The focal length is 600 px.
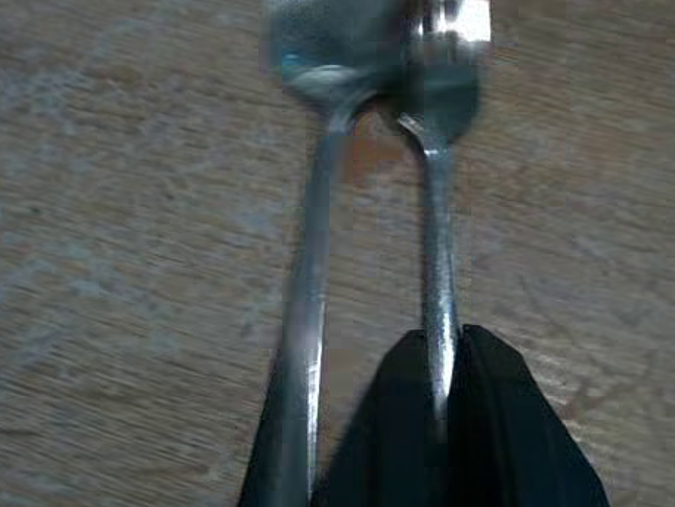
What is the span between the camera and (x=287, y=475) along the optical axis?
9.2 cm

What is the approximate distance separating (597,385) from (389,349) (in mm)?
38

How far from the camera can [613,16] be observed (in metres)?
0.145

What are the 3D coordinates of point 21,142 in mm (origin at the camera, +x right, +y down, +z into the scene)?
(-68, -24, 134)

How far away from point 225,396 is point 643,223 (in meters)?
0.088

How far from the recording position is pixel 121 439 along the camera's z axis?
10.4 cm

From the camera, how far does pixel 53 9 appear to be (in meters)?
0.153

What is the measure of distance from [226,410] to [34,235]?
54 mm

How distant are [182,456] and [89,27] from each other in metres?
0.107

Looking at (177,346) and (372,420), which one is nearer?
(372,420)

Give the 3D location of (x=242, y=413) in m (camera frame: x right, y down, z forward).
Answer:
(-0.016, 0.028, 0.104)

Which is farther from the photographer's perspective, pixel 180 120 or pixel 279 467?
pixel 180 120

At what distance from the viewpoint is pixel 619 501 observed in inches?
3.69

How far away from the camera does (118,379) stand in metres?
0.109

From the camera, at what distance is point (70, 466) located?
102 millimetres

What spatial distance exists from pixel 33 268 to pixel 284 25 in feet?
0.250

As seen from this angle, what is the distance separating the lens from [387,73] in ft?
0.423

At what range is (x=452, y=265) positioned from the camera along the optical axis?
11.5 centimetres

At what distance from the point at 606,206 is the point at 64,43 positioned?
5.11 inches

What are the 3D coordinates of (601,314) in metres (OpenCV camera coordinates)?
(0.050, 0.011, 0.109)
